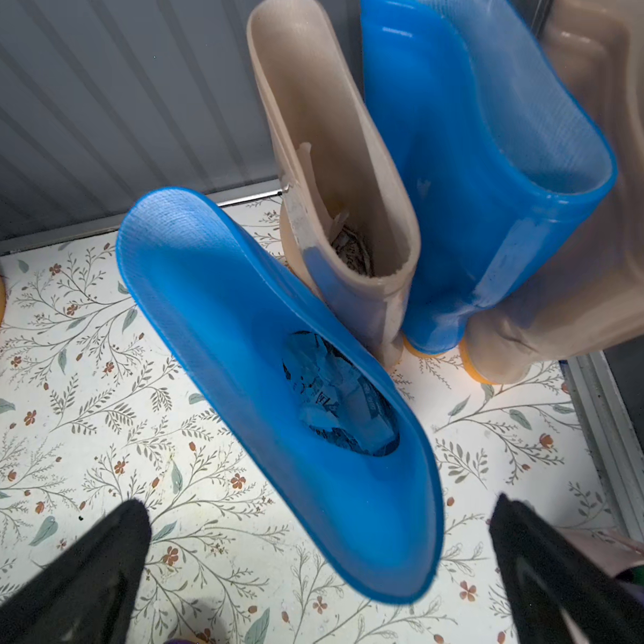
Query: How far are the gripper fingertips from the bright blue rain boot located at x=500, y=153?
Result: 0.135 m.
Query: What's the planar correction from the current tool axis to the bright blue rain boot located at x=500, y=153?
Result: 0.066 m to the right, 0.078 m up.
